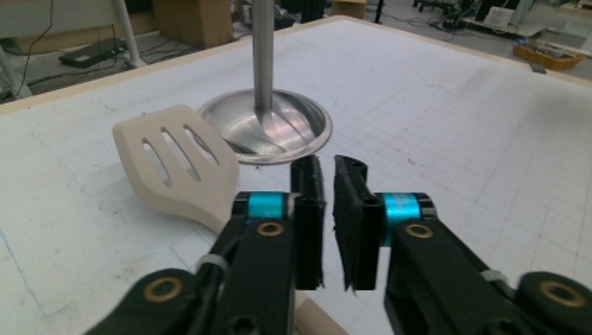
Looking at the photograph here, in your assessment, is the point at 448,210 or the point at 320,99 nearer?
the point at 448,210

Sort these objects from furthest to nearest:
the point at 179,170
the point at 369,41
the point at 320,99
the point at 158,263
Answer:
the point at 369,41, the point at 320,99, the point at 179,170, the point at 158,263

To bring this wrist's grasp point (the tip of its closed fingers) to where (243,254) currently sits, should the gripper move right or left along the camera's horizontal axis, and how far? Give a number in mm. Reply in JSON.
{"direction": "left", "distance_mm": 20}

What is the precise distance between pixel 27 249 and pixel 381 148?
296 mm

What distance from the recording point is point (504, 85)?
46.1 centimetres

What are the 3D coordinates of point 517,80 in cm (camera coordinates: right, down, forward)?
(35.7, -13.8, 48.0)

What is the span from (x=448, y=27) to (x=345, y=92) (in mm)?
3410

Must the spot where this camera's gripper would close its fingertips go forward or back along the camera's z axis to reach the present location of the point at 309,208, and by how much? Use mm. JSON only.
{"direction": "back", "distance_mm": 37}

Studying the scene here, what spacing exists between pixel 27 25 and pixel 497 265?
198.2 cm

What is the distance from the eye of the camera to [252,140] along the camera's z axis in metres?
0.297

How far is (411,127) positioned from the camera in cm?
34.7

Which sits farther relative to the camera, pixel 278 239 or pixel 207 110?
pixel 207 110

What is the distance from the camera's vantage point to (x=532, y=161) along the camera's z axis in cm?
31.6

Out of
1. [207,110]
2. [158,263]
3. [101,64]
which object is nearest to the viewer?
[158,263]

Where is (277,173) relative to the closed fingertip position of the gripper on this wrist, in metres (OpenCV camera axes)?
(-0.026, 0.000, 0.156)

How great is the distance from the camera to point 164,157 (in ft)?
0.741

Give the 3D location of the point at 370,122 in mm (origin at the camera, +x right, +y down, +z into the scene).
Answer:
(88, -51, 350)

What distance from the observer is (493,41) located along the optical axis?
2843 millimetres

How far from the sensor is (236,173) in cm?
24.3

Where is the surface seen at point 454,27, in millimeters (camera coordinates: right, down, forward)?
(1665, -1451, 3126)

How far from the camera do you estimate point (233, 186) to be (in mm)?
236

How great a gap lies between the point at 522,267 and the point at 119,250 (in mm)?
276

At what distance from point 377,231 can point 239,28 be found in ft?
8.545

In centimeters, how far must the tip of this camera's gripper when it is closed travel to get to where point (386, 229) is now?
3.8

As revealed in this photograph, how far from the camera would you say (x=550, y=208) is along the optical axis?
26.0cm

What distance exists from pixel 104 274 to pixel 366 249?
18.0cm

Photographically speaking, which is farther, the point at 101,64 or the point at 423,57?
the point at 101,64
